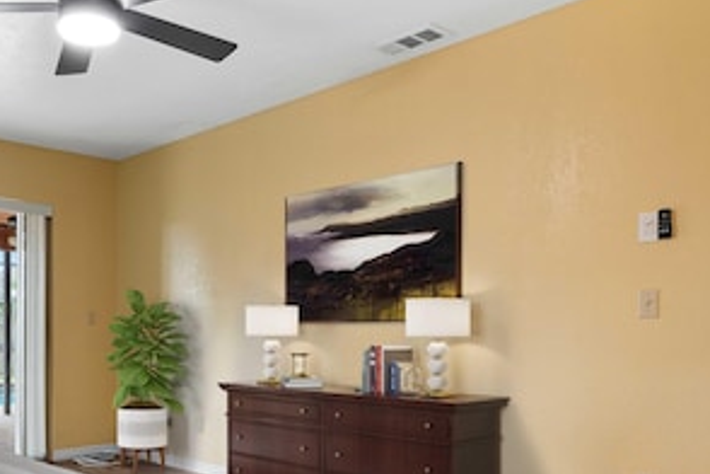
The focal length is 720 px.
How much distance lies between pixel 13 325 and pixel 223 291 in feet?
6.74

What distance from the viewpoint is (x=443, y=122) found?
4532 mm

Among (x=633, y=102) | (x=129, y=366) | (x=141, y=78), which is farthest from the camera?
(x=129, y=366)

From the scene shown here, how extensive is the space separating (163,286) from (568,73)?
3.72m

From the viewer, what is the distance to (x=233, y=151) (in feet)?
19.0

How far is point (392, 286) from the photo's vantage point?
4.67 m

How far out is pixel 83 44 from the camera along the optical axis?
10.3ft

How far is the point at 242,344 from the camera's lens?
5.56m

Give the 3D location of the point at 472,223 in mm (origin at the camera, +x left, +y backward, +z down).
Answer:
(-629, -4350, -53)

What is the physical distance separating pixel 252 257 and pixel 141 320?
1.16m

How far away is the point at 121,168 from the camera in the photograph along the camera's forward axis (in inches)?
269

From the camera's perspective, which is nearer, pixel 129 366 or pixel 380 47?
pixel 380 47

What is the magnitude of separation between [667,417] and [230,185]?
11.5 ft

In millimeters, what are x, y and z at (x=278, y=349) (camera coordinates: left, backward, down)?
(564, -5163, 818)

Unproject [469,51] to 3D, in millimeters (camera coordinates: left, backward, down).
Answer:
(-597, -4450, -1010)

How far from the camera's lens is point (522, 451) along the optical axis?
3.98 meters

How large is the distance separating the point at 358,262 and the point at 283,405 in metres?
1.06

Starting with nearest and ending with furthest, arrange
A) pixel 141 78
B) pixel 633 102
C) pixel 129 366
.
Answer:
pixel 633 102, pixel 141 78, pixel 129 366

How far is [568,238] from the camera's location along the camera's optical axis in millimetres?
3973

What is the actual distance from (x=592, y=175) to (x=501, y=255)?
1.98 ft

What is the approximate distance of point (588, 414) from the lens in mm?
3800

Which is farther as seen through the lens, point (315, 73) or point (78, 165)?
point (78, 165)

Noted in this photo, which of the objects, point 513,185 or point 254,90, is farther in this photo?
point 254,90
